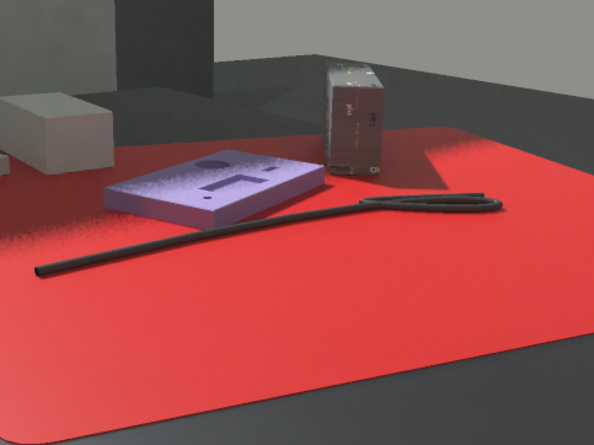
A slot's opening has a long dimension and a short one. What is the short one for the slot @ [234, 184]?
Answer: ~0.8 inches
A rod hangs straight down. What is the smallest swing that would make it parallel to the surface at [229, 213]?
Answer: ~1 degree
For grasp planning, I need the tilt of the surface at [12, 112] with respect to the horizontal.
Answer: ~89 degrees
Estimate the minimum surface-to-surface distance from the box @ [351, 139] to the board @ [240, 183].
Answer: ~0.8 inches
